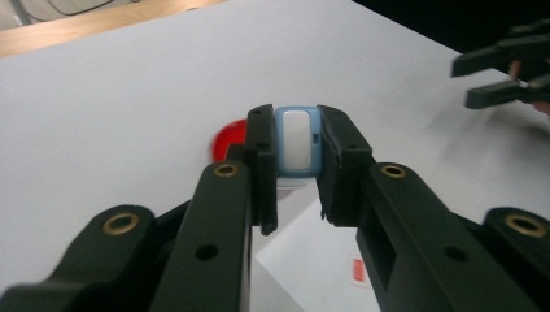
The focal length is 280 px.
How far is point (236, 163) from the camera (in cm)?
8.3
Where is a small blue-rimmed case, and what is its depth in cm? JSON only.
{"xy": [296, 118], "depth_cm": 10.4}
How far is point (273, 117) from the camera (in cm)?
10.6
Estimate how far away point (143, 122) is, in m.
0.259
